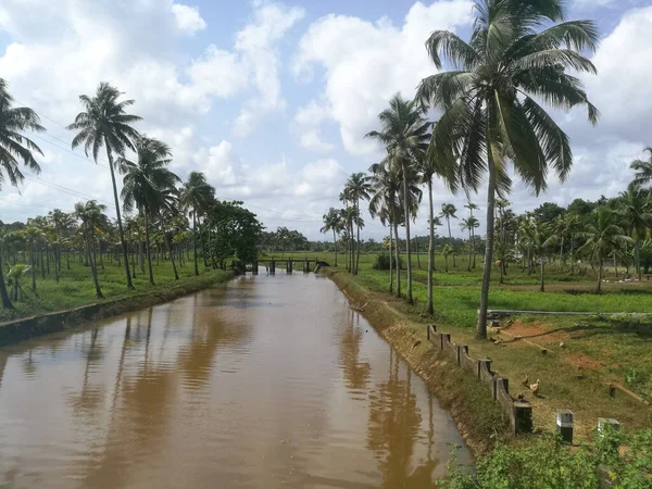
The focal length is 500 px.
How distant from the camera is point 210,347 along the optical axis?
59.5ft

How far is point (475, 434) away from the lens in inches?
355

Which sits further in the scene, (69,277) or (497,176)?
(69,277)

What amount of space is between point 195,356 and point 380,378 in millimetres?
6234

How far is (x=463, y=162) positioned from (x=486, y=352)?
5.99 m

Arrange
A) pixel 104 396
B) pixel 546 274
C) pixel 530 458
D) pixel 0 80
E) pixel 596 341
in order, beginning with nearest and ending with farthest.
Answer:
pixel 530 458 → pixel 104 396 → pixel 596 341 → pixel 0 80 → pixel 546 274

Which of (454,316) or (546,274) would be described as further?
(546,274)

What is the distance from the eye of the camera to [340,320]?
85.7 feet

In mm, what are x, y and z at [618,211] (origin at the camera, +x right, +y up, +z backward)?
(22622, 2560, -38656)

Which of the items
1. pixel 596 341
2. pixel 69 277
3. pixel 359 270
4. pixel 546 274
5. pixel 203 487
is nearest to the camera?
pixel 203 487

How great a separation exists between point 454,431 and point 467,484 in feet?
16.3

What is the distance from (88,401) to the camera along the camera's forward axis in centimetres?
1134

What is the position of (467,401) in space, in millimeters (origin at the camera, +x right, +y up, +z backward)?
(2909, -3221, -10266)

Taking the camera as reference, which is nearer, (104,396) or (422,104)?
(104,396)

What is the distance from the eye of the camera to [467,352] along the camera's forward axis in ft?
42.1

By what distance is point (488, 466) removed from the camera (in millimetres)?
5543

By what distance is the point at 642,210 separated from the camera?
38906mm

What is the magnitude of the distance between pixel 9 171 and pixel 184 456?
59.7 ft

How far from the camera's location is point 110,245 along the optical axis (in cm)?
7619

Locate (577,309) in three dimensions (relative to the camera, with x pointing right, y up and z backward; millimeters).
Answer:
(10659, -2739, -21203)

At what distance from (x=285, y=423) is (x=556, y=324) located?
36.0ft

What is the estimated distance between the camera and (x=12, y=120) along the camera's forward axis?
20.5 metres

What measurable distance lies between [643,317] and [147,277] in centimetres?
3809
